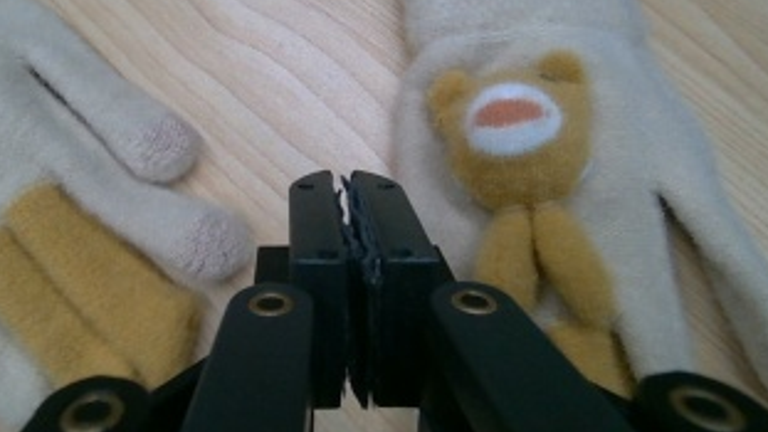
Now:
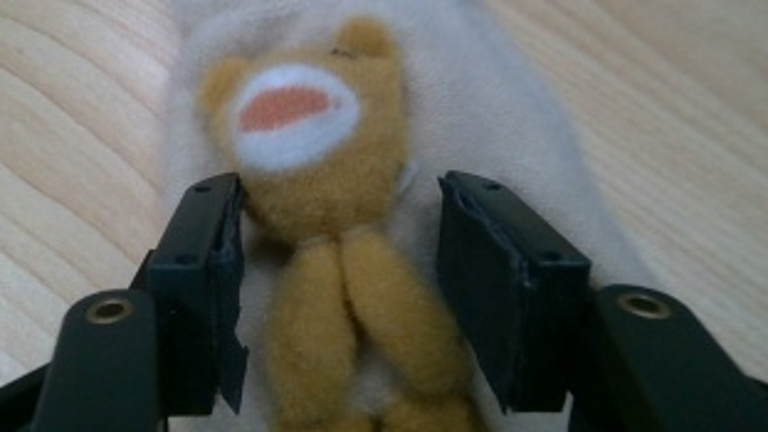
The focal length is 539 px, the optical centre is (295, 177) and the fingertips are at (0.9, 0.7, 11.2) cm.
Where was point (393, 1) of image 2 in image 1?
[583, 40]
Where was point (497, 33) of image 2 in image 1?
[658, 71]
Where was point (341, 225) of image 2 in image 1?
[537, 199]
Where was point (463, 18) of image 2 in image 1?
[634, 57]
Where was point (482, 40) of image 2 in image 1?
[648, 76]
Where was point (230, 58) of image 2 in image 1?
[454, 70]
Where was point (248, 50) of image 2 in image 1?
[466, 66]
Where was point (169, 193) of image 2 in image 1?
[400, 163]
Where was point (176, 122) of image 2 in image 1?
[408, 112]
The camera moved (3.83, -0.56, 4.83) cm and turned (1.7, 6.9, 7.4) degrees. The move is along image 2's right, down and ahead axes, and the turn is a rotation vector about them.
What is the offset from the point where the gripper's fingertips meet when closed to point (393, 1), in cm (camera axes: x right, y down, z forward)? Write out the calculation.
In image 1: (583, 40)
Lens distortion: small
With the camera's turn undone = (583, 40) rotated by (-1.7, -6.9, -7.4) degrees = (485, 34)
Shift in x = 485 − 393 = 92 px
Pixels from centre = 485 − 295 = 190 px
Depth = (focal length × move right − pixels from centre × move ahead) ÷ shift = (539 × 3.83 − 190 × 4.83) ÷ 92 = (2064.37 − 917.7) ÷ 92 = 1146.67 ÷ 92 = 12.5 cm
Right of the camera = (x − centre x) × depth ÷ focal length = (393 − 295) × 12.5 ÷ 539 = 2.3 cm
Down from the camera = (y − centre y) × depth ÷ focal length = (1 − 177) × 12.5 ÷ 539 = -4.1 cm
From the fingertips = (right, down, depth) − fingertips = (2.3, -4.1, 12.5) − (0.9, 0.7, 11.2) = (1.4, -4.8, 1.3) cm
Between the fingers? no
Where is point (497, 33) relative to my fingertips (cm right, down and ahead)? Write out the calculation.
In image 1: (658, 71)
Lens distortion: small
With the camera's turn undone = (658, 71) rotated by (-1.7, -6.9, -7.4) degrees = (555, 56)
Shift in x = 555 − 497 = 58 px
Pixels from centre = 555 − 295 = 260 px
Depth = (focal length × move right − pixels from centre × move ahead) ÷ shift = (539 × 3.83 − 260 × 4.83) ÷ 58 = (2064.37 − 1255.8) ÷ 58 = 808.57 ÷ 58 = 13.9 cm
Right of the camera = (x − centre x) × depth ÷ focal length = (497 − 295) × 13.9 ÷ 539 = 5.2 cm
Down from the camera = (y − centre y) × depth ÷ focal length = (33 − 177) × 13.9 ÷ 539 = -3.7 cm
From the fingertips = (right, down, depth) − fingertips = (5.2, -3.7, 13.9) − (0.9, 0.7, 11.2) = (4.3, -4.4, 2.7) cm
Between the fingers? no
